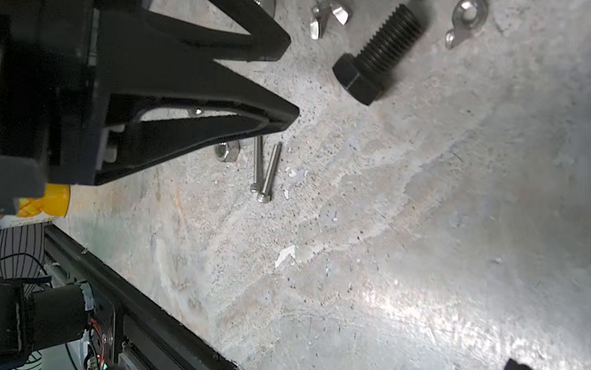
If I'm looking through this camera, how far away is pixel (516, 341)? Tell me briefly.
I'd estimate 139 mm.
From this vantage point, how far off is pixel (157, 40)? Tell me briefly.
Its depth is about 112 mm.
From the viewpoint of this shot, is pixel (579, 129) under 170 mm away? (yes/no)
yes
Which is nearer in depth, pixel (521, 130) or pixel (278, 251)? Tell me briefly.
Pretty sure it's pixel (521, 130).
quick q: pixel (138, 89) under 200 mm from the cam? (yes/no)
yes
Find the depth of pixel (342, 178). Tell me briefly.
The depth is 199 mm.
